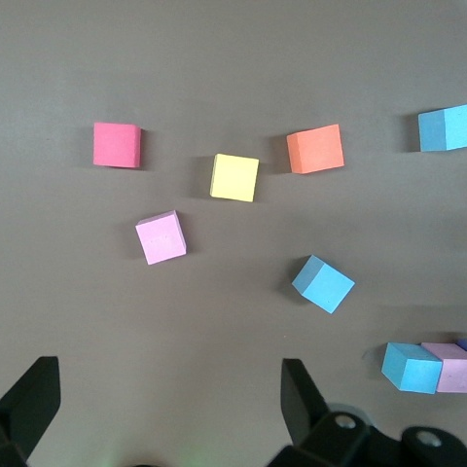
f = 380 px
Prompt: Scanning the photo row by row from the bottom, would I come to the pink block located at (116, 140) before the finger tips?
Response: no

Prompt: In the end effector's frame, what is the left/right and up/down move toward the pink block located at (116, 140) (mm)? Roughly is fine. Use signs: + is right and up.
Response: -101, 167

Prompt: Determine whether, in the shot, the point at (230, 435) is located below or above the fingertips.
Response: below

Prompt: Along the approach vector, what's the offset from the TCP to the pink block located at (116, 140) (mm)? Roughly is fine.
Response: 388

